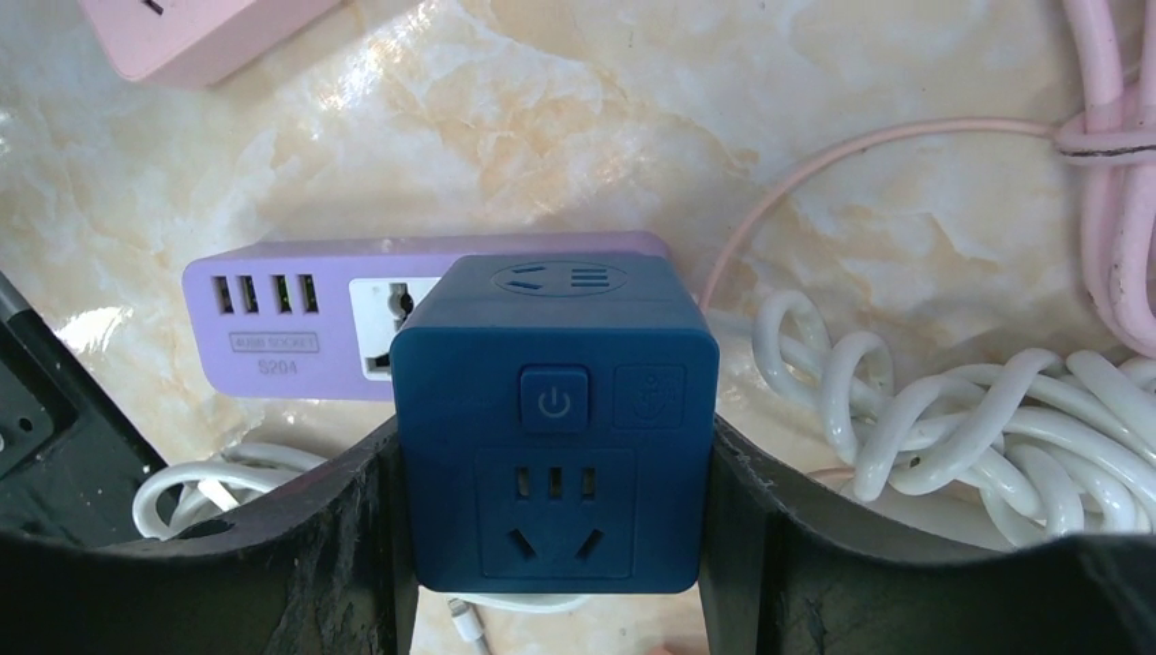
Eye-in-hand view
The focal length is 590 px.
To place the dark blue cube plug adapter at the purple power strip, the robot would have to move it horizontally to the left in the image.
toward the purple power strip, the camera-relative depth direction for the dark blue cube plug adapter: farther
